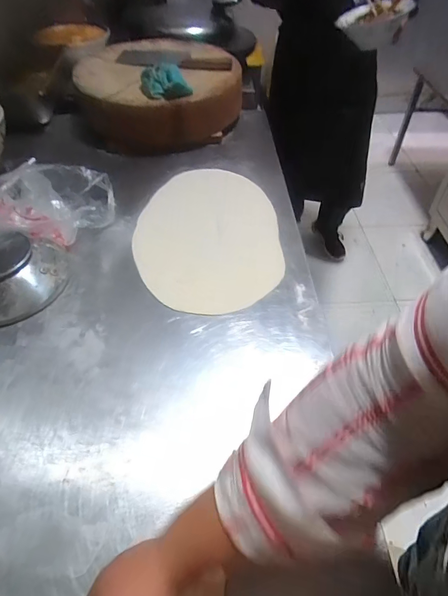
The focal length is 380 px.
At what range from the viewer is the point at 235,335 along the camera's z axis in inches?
22.07

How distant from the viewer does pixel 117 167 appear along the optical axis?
84.0 cm

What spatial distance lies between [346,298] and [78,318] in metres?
1.214

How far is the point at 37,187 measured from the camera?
2.431 ft

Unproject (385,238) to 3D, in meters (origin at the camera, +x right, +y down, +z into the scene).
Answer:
(0.765, -0.281, 1.806)

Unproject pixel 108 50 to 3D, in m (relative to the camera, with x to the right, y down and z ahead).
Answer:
(-0.314, -0.675, 1.040)

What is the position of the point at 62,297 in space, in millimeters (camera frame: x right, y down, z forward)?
(-256, 0, 606)

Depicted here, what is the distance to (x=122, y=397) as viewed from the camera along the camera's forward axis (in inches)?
19.71

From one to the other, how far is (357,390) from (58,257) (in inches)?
21.78

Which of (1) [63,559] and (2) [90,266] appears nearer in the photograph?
(1) [63,559]

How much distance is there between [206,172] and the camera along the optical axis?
83.7 cm

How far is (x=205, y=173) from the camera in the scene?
0.838 m

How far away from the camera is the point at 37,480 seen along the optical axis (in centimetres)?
43.3

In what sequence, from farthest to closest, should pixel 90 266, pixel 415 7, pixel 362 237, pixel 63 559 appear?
pixel 362 237, pixel 415 7, pixel 90 266, pixel 63 559

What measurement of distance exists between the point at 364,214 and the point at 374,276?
0.387 meters

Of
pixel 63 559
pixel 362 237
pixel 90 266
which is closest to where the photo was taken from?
pixel 63 559

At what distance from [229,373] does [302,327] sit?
0.443 feet

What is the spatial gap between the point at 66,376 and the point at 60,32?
3.419 feet

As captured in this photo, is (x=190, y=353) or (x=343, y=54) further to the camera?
(x=343, y=54)

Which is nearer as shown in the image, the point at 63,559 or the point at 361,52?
the point at 63,559

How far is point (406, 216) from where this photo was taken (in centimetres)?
194.3

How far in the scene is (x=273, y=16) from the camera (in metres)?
1.277

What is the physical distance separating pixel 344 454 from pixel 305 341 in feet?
1.041
